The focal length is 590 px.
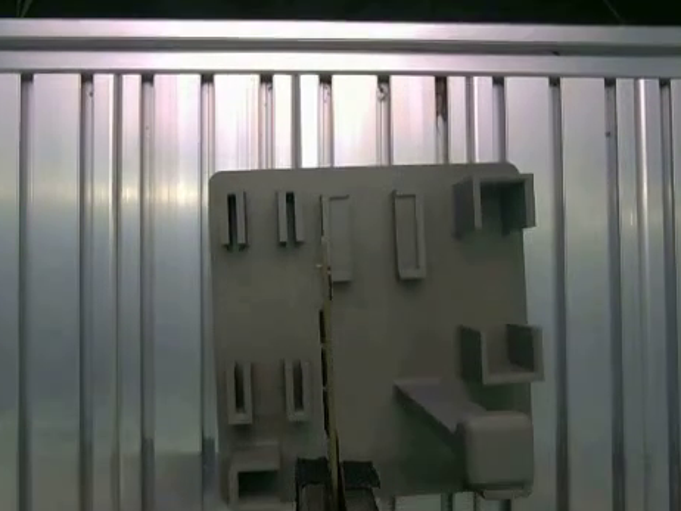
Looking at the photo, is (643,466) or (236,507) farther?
(643,466)

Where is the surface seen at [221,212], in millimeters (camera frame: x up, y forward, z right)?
(26, 355, -73)

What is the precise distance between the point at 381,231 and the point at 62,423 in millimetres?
243

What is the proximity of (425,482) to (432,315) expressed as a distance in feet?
0.360

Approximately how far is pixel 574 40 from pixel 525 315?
7.60 inches

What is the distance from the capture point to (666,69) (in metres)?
0.424

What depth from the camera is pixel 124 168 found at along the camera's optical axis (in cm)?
37.8

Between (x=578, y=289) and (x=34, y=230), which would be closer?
(x=34, y=230)

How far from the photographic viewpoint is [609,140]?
42.2 cm

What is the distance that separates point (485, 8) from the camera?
1265mm

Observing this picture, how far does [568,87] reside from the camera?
1.363 ft

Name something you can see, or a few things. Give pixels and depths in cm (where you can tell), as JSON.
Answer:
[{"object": "tray", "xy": [416, 343], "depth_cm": 38.6}, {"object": "ram", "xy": [327, 343]}]

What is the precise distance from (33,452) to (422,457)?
25.4 centimetres

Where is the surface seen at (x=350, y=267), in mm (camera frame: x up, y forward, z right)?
(-8, 375, 6)

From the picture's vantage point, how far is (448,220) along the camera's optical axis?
15.43 inches

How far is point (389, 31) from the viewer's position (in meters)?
0.401

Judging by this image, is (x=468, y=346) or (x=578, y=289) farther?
(x=578, y=289)

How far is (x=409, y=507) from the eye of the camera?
390 millimetres
